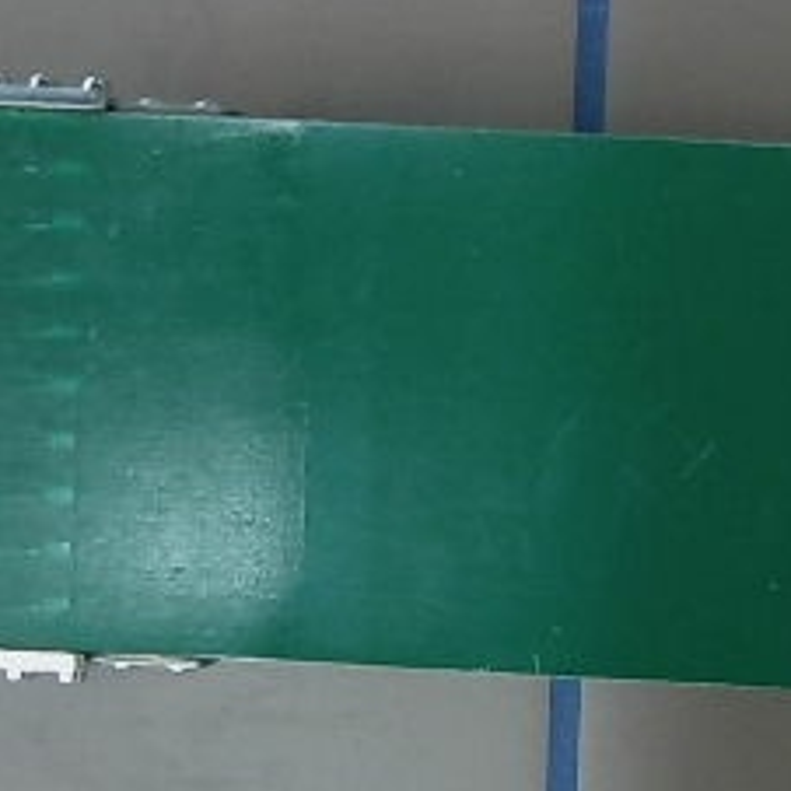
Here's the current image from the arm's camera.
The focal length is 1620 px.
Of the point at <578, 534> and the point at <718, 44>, the point at <718, 44> is lower.
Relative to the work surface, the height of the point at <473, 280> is 8cm.
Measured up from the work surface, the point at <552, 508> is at 8cm.
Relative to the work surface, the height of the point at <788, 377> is 8cm.
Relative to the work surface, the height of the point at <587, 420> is 8cm.
